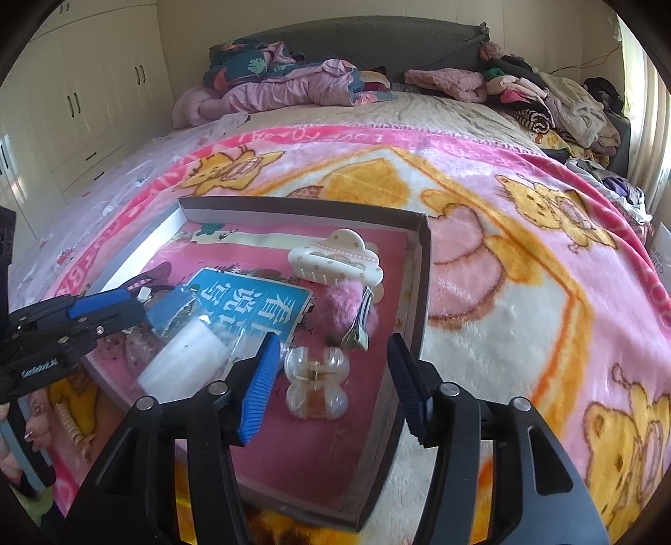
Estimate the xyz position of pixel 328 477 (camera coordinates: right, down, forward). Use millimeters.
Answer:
(-3, 112, 110)

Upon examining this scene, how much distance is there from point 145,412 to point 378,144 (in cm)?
51.8

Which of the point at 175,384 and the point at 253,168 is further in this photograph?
the point at 253,168

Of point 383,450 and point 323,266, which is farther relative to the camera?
point 323,266

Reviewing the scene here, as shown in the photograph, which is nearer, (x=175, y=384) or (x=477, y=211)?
(x=175, y=384)

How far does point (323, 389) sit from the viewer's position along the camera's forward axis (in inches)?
4.92

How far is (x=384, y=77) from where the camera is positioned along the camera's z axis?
51.38 inches

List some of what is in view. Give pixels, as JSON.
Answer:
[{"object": "clear bag", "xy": [188, 360]}]

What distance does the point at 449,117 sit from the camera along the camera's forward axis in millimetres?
708

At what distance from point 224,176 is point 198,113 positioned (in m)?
1.162

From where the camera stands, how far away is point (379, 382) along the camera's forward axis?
5.89 inches

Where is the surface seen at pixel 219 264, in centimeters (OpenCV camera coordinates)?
(-11.2, -1.1, 23.9)

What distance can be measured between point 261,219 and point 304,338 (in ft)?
0.497

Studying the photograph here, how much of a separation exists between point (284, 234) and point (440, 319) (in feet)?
0.549

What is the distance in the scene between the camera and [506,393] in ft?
0.416

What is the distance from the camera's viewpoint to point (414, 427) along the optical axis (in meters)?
0.070

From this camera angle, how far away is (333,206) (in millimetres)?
235

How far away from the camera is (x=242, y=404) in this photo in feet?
0.228
